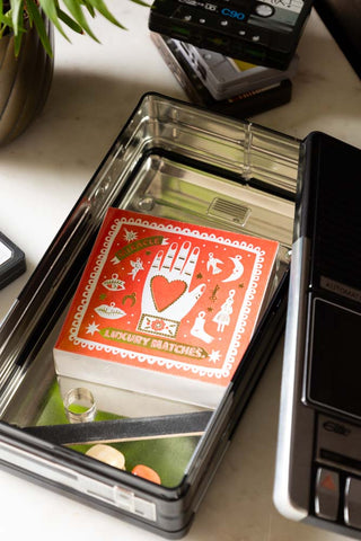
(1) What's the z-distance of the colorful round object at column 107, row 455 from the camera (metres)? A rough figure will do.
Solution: 0.73 m
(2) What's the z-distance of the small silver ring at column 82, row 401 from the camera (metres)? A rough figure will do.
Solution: 0.75 m
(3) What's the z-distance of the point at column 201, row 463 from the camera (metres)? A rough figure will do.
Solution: 0.70 m
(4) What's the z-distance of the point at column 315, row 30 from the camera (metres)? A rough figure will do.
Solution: 0.92 m
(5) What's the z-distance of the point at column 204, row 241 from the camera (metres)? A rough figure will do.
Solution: 0.80 m
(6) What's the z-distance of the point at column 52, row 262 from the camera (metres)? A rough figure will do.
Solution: 0.78 m
